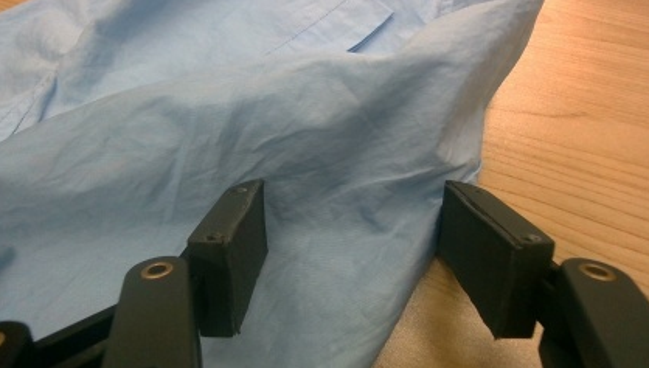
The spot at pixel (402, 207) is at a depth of 9 cm.
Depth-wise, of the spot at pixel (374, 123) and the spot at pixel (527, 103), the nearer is the spot at pixel (374, 123).
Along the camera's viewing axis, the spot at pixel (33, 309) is 9 cm out.
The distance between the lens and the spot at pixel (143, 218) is 9 cm.
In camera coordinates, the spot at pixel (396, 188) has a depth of 9 cm.
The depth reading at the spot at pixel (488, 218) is 7 cm.
